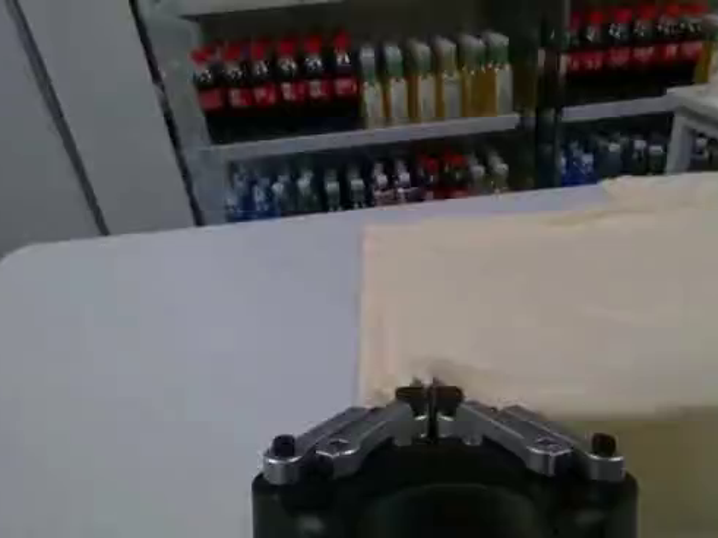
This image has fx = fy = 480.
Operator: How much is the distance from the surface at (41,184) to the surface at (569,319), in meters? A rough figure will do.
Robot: around 2.21 m
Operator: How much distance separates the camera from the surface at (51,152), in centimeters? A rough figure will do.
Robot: around 198 cm
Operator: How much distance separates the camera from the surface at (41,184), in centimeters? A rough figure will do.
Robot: around 203 cm
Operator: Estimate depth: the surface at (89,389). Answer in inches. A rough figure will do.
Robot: around 16 in
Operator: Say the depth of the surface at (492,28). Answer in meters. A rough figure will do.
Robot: around 1.50 m
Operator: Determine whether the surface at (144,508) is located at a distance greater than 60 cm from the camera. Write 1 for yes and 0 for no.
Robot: 0
